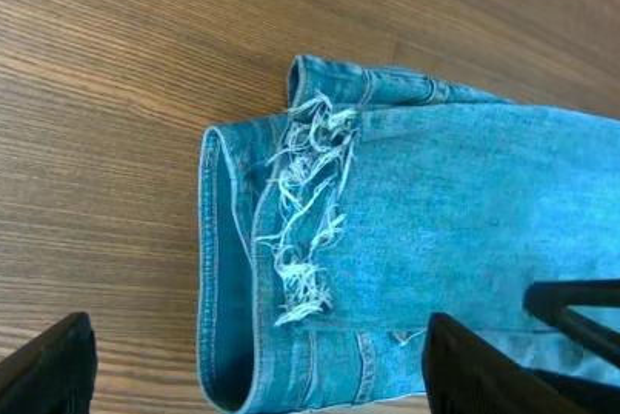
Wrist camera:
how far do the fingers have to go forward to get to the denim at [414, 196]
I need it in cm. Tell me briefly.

Looks like 17.6 centimeters.

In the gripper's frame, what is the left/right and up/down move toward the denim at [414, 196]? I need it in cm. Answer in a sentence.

It's 8.6 centimeters to the right and 7.1 centimeters down.

